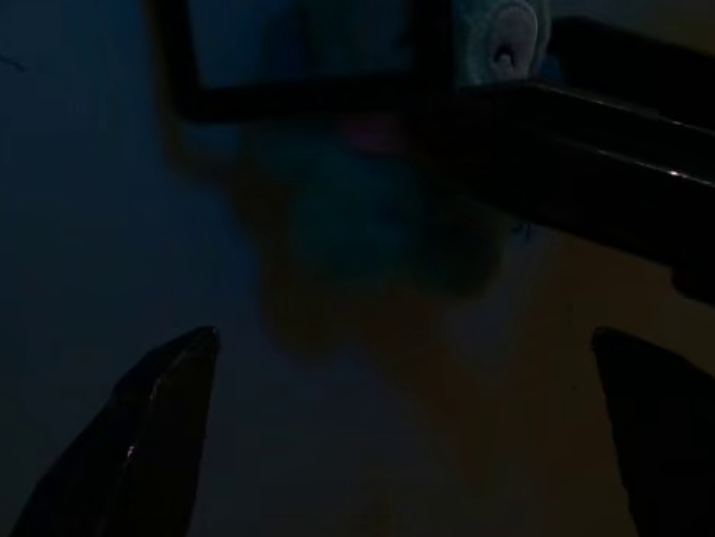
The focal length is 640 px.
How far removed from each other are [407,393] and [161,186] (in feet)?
0.345

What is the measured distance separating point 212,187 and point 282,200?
0.018m

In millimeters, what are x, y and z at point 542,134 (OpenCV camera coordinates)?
(33, -24, 111)

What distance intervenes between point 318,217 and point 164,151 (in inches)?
1.69

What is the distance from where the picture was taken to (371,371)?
7.91 inches

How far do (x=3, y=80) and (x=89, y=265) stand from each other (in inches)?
1.83

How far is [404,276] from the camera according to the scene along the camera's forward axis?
0.615ft

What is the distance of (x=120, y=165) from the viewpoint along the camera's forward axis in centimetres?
15.2

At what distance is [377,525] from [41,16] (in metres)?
0.196

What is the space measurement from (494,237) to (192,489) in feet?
0.407

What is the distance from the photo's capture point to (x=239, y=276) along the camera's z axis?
0.565 feet

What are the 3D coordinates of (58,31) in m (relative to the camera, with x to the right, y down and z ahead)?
(-0.065, -0.051, 0.137)

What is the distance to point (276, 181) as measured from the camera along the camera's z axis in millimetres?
165

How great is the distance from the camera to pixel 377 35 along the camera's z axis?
147 millimetres

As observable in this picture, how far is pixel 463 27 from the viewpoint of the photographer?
147mm

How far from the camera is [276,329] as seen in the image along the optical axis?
18.1 cm

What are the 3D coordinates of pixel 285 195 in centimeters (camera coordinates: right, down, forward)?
(-1.9, -1.9, 16.7)

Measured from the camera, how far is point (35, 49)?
137 millimetres

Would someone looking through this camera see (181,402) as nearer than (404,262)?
Yes
